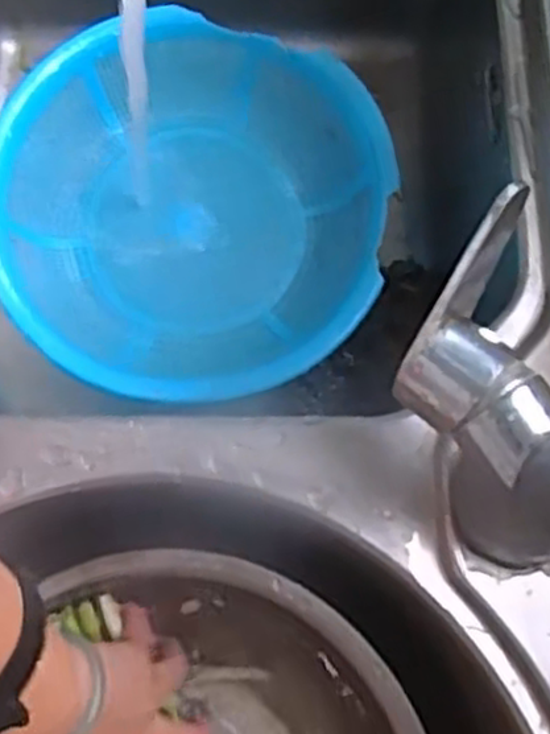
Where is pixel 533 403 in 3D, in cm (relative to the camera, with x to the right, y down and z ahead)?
(9.6, 1.2, 33.6)

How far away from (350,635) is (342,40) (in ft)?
1.404

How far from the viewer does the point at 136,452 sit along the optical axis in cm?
42.8

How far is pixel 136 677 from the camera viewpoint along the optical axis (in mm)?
497

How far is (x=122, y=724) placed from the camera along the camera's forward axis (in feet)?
1.601

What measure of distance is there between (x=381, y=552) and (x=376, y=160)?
27.1cm

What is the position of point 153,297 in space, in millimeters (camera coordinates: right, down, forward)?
(-87, -51, 637)

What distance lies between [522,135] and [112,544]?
0.319m

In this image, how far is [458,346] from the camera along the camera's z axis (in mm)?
347

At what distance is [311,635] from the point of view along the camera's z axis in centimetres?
53.6

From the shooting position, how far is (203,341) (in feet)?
2.084

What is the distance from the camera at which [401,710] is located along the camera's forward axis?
1.710 feet

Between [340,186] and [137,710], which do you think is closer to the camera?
[137,710]

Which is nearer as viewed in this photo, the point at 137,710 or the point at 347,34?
the point at 137,710

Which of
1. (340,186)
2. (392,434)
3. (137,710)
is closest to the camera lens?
(392,434)

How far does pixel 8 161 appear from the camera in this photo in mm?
579

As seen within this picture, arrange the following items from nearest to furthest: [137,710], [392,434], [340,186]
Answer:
1. [392,434]
2. [137,710]
3. [340,186]

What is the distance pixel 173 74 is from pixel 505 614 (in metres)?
0.418

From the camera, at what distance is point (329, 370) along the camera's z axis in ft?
1.941

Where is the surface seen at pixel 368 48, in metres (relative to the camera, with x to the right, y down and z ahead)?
(0.075, -0.253, 0.671)

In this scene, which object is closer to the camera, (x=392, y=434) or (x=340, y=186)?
(x=392, y=434)

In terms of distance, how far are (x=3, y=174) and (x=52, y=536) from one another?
0.762 ft

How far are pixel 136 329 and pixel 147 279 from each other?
1.45 inches
